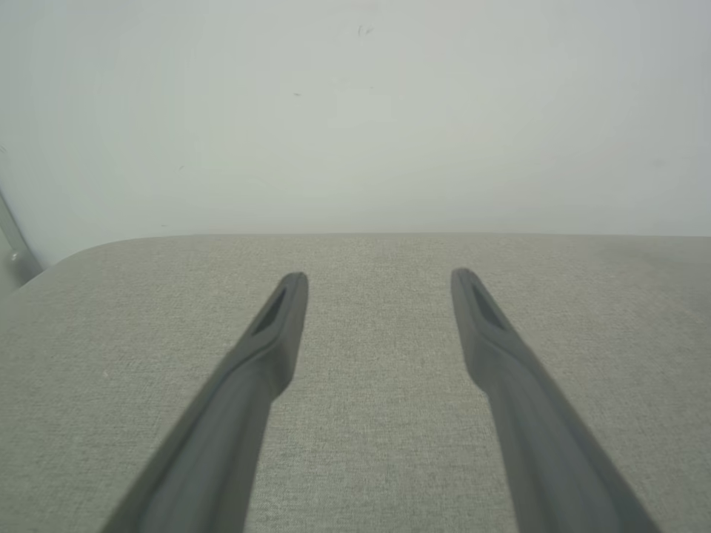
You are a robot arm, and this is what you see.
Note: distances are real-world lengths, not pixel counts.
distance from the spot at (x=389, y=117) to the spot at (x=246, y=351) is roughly 59 centimetres
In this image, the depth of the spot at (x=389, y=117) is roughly 59 centimetres.
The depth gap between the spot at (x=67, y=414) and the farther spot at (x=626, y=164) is 34 centimetres.
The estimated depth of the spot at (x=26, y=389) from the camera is 29 centimetres.
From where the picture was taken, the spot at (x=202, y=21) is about 54 centimetres away.
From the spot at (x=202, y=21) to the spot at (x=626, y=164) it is 75 centimetres.
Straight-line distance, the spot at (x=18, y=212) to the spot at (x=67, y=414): 67 centimetres.
